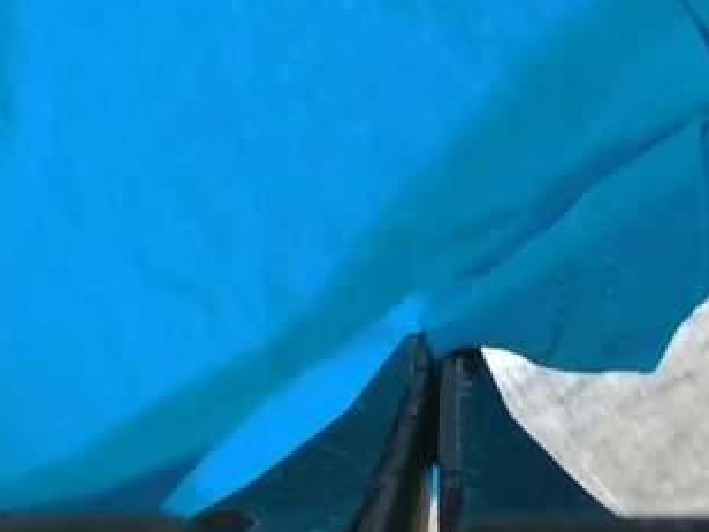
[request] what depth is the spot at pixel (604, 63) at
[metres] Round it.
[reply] About 0.21 m
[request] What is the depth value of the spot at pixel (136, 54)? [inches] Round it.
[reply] About 11 in
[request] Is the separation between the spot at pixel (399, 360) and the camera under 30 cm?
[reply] Yes
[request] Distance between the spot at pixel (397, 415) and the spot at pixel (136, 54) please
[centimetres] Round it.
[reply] About 19 cm
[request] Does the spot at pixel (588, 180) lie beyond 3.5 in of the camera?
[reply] Yes
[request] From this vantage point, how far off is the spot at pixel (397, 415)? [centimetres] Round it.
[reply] About 11 cm
